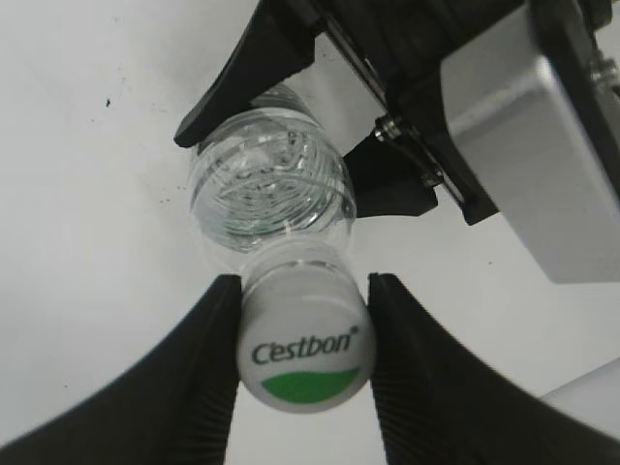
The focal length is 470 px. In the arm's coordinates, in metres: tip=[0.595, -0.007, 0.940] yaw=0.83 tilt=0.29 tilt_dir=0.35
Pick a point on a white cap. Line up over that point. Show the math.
White cap: at (305, 350)
Where the gripper would land: (307, 314)
Gap right in the picture ≈ -0.005 m
Gap up in the picture ≈ 0.007 m (measured in the arm's xy plane; from this camera angle, the point appears below the landing spot)
Picture right, in the arm's axes = (cos(yaw), sin(yaw)) = (cos(0.83), sin(0.83)) = (0.675, 0.738)
Picture up, in the arm's axes = (-sin(yaw), cos(yaw)) = (-0.738, 0.675)
Move = gap right · picture right + gap up · picture up = -0.005 · (0.675, 0.738) + 0.007 · (-0.738, 0.675) = (-0.009, 0.001) m
Goal = tip + move = (0.595, -0.007) + (-0.009, 0.001) = (0.586, -0.006) m
Distance to move = √((-0.009)² + 0.001²) = 0.009 m
Lined up before the move (within 0.02 m)? 0.009 < 0.02, so yes
